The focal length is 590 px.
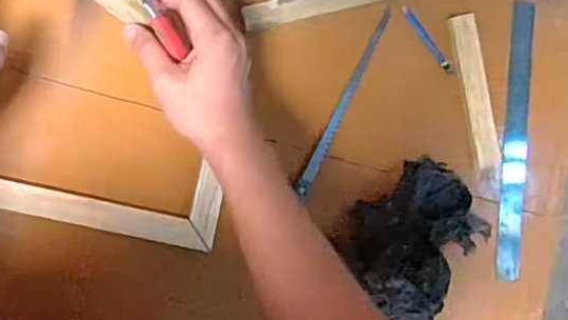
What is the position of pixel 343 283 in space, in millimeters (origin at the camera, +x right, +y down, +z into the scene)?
(38, 87, 450)

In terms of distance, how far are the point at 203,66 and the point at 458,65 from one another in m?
0.35

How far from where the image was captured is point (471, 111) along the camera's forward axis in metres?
0.72

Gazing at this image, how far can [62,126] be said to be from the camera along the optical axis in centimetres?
56.2

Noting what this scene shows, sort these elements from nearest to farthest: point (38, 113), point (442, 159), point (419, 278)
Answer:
1. point (38, 113)
2. point (419, 278)
3. point (442, 159)

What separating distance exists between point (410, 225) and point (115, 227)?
12.27 inches

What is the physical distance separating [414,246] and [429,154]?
11.8 centimetres

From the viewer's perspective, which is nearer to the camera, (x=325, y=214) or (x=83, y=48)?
(x=83, y=48)

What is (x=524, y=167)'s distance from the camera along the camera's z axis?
0.75 metres

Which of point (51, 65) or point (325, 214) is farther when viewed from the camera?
point (325, 214)

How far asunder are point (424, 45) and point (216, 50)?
0.31m

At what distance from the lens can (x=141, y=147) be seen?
59.5 cm

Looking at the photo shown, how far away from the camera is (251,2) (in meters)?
0.61

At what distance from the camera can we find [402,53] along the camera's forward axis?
2.268 feet

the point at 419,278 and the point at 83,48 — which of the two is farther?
the point at 419,278

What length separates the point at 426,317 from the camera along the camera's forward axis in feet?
2.15

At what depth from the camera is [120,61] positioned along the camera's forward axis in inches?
22.66

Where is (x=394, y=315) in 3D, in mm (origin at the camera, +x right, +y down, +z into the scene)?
(100, 147, 621)

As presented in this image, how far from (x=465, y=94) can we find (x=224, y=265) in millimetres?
337

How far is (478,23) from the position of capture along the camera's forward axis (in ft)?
2.35

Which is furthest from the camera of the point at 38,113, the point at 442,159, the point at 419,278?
the point at 442,159

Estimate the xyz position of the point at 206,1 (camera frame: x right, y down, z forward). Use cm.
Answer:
(-6.6, -13.5, 48.5)

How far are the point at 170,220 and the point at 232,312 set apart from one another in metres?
0.11
